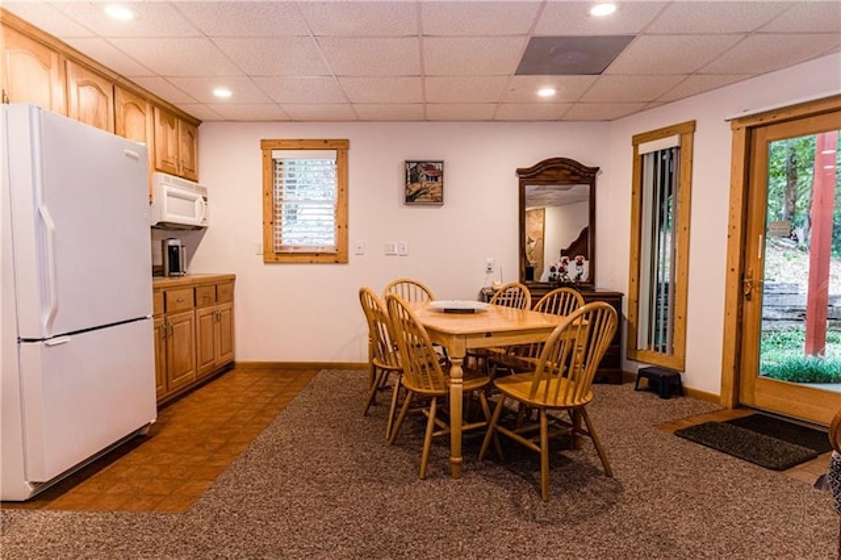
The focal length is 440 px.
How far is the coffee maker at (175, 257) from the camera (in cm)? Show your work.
Opposite edges: (173, 237), (174, 276)
True span ≈ 35.1 cm
Span in the image = sqrt((174 - 173)^2 + (276 - 237)^2) = 39 px
Depth = focal length * true span / span in the image = 440 * 35.1 / 39 = 396.0 cm
